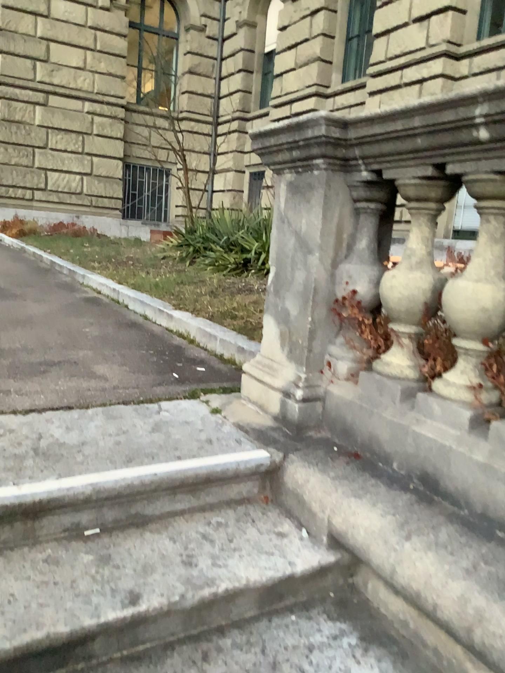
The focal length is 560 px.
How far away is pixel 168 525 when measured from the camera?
158 centimetres

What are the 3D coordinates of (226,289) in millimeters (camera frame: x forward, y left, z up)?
(4445, 202, 319)

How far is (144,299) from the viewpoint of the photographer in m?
4.31

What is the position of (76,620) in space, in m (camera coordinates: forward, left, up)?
(1.19, 0.37, -0.62)

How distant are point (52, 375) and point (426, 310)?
160 cm

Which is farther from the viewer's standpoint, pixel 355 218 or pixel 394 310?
pixel 355 218

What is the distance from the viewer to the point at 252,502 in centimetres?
177

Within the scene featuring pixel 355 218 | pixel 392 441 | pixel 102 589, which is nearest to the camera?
pixel 102 589

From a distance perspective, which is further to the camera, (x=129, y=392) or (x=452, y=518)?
(x=129, y=392)

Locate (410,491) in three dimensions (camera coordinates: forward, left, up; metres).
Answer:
(1.56, -0.45, -0.46)

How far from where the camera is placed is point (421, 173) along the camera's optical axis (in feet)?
5.31

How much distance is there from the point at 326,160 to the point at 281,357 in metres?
0.72

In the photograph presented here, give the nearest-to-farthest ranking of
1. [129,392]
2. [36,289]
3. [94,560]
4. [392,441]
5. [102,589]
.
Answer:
[102,589], [94,560], [392,441], [129,392], [36,289]

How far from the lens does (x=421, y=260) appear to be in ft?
5.70

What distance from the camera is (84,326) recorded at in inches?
139

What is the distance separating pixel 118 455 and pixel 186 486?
229 mm

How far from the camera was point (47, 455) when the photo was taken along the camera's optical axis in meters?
1.64

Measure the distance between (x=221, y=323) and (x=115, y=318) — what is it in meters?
0.88

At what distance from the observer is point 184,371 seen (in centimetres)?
266

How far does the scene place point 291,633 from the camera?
4.67 feet

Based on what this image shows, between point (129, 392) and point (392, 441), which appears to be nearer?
point (392, 441)

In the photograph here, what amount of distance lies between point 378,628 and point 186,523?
585mm

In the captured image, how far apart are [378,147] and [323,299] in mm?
549
